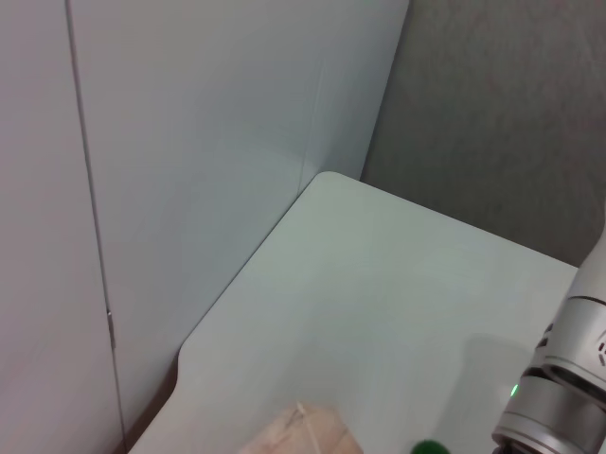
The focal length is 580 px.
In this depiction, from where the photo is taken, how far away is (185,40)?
15.42 inches

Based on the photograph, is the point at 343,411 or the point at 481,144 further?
the point at 481,144

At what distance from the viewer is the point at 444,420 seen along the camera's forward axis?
22.41 inches

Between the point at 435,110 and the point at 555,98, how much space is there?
19.9 centimetres

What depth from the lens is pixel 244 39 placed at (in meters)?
0.47

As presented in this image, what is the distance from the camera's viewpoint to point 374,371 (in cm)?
60.1

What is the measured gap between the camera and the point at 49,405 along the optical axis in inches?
15.92

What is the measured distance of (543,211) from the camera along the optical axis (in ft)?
3.56

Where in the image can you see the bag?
[303,430]

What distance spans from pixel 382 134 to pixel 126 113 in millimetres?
830

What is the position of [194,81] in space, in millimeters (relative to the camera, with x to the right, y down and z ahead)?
(-74, -108, 422)

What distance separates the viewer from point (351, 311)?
65.5 centimetres

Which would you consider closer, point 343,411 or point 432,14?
point 343,411

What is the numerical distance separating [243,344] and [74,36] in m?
0.38

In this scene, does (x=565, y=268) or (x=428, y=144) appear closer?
(x=565, y=268)

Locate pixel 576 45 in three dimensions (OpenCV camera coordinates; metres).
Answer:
(0.432, -0.285, 0.901)

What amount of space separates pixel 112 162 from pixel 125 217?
51 millimetres

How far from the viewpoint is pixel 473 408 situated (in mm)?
583
